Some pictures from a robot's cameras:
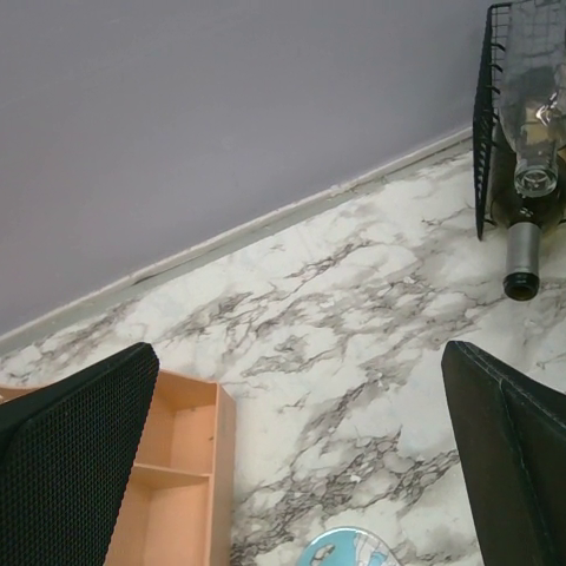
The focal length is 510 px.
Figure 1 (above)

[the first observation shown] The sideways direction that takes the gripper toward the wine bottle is right.
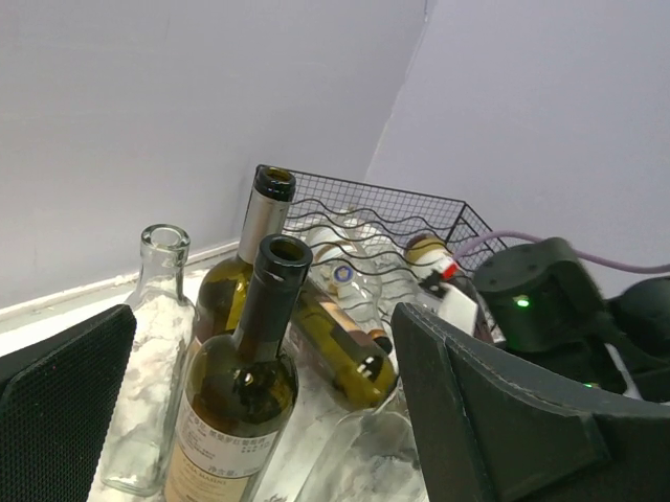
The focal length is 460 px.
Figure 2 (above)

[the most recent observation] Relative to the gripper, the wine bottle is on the left.
